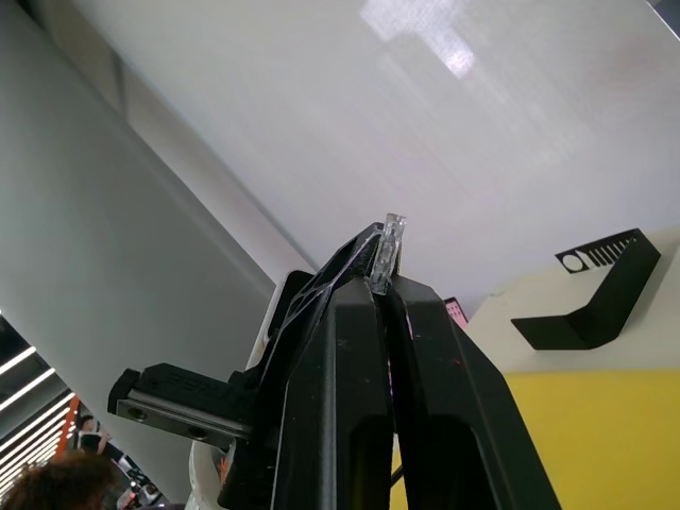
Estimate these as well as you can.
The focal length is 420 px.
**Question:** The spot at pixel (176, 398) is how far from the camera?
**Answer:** 125 millimeters from the camera.

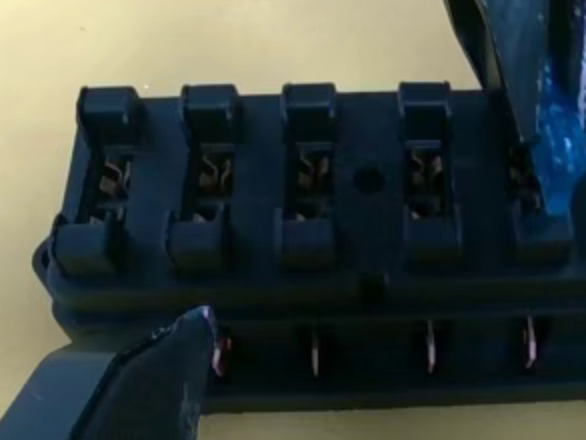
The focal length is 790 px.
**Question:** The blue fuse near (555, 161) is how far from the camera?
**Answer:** 94 millimeters from the camera.

